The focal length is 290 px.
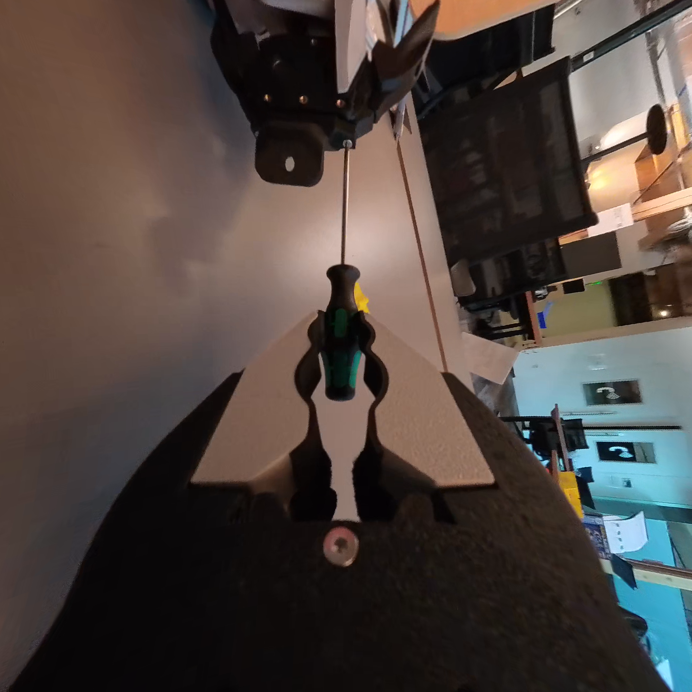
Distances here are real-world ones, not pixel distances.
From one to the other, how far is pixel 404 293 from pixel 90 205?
0.344 metres

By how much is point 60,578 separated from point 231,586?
0.110m

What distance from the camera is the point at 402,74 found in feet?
0.521

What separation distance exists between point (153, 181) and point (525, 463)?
0.202 metres

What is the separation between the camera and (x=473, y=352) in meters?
2.310

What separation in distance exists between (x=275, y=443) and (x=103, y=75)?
0.200m

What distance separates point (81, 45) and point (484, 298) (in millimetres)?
2249

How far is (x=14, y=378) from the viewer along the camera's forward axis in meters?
0.102

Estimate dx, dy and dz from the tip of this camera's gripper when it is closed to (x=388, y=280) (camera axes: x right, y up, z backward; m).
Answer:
(0.055, 0.069, -0.222)

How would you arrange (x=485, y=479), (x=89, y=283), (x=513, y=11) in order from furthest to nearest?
(x=513, y=11) > (x=89, y=283) > (x=485, y=479)

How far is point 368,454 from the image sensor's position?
243mm

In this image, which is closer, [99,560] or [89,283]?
[99,560]

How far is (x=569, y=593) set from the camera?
0.155 ft

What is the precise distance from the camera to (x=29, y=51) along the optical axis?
4.75 inches

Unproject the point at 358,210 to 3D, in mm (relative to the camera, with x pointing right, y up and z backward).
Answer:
(14, 157, -338)

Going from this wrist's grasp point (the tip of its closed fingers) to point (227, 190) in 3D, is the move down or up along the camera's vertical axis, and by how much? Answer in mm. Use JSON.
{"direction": "up", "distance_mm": 87}

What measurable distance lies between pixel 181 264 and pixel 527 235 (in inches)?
38.58

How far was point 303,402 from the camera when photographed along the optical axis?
0.084m

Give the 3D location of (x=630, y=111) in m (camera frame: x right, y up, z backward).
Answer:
(4.429, 3.649, -4.519)

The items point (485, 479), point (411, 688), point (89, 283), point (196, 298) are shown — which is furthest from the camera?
point (196, 298)

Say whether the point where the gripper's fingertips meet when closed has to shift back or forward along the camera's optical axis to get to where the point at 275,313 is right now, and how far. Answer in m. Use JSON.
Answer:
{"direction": "forward", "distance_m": 0.054}

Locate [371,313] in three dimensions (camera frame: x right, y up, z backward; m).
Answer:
(0.028, 0.036, -0.322)

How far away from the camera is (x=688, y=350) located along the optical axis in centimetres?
498.2

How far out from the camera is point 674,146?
4.561 meters

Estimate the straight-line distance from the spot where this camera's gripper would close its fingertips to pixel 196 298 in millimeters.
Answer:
84

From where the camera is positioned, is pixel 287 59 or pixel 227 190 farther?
pixel 227 190

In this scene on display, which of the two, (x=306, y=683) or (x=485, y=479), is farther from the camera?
(x=485, y=479)
